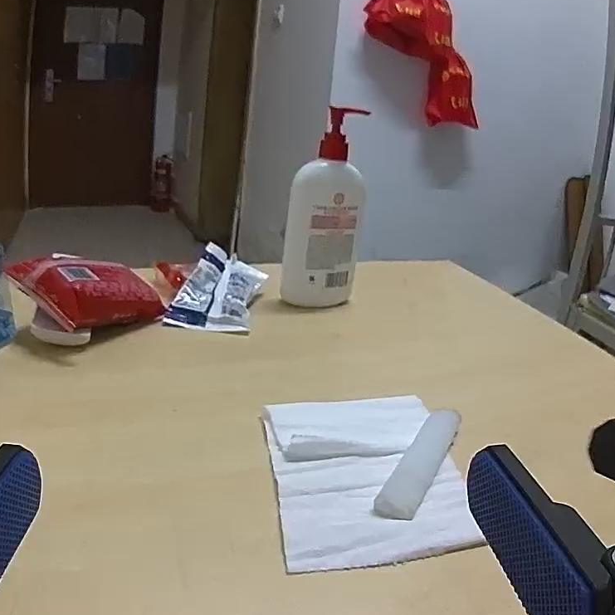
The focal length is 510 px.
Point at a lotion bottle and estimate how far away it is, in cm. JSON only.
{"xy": [324, 211], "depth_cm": 47.5}
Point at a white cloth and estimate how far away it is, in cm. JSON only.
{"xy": [324, 495], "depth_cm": 26.4}
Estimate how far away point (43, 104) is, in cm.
358.2
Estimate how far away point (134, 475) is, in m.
0.269
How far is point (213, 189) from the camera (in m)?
3.138
